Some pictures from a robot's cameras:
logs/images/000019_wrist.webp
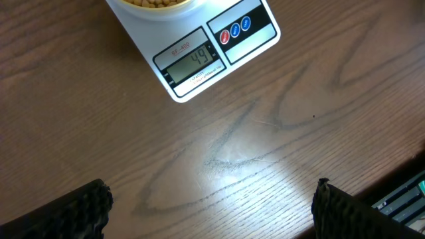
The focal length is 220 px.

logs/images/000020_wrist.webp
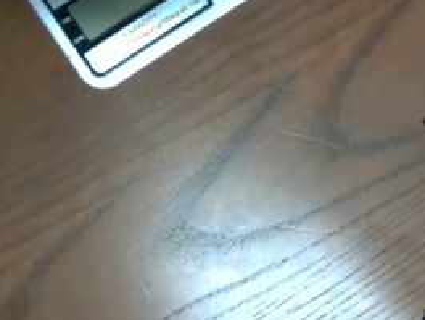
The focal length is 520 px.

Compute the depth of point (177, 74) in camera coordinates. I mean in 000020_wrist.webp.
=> 27.0 cm
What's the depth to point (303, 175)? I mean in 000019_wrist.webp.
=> 29.3 cm
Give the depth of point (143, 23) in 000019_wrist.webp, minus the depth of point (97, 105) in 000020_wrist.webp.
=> -3.7 cm
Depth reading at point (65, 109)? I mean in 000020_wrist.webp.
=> 26.5 cm
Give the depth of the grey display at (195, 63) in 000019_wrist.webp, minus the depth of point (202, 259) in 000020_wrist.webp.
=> -3.8 cm
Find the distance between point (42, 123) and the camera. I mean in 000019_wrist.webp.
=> 26.0 cm
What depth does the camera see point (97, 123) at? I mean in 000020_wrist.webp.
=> 26.8 cm
